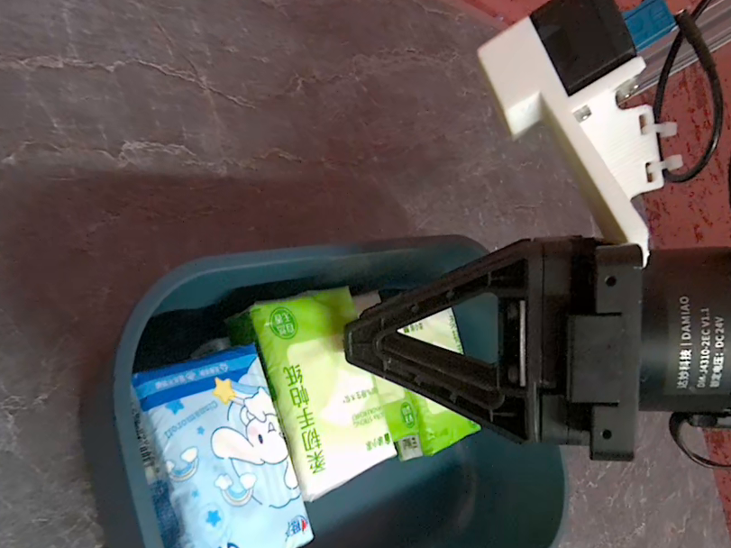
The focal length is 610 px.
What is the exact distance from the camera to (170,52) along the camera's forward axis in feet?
1.042

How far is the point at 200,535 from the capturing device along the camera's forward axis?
182 mm

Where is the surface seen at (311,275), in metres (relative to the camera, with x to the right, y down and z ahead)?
(-0.024, 0.002, 0.263)

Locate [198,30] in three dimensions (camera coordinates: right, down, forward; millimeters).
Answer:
(-89, -118, 336)

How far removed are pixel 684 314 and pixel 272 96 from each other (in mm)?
244

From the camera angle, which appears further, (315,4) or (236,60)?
(315,4)

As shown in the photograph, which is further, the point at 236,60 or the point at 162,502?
the point at 236,60

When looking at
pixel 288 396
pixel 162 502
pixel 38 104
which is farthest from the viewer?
pixel 38 104

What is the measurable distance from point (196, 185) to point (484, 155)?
0.897 feet

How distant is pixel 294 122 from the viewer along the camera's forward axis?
36.6 centimetres

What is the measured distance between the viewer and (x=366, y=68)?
1.408 feet

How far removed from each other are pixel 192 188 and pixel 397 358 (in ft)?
0.443

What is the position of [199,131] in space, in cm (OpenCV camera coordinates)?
(-8.5, -6.6, 31.5)

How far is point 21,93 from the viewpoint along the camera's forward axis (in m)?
0.256

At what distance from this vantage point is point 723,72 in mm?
734

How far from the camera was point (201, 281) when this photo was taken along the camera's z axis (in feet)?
0.702

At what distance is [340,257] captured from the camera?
0.855 ft

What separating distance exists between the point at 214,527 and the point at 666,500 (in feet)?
1.673

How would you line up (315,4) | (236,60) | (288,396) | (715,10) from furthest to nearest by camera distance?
1. (715,10)
2. (315,4)
3. (236,60)
4. (288,396)

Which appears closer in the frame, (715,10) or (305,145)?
(305,145)

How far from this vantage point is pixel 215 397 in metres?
0.204

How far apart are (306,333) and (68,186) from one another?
0.383ft

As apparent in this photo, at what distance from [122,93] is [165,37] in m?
0.045
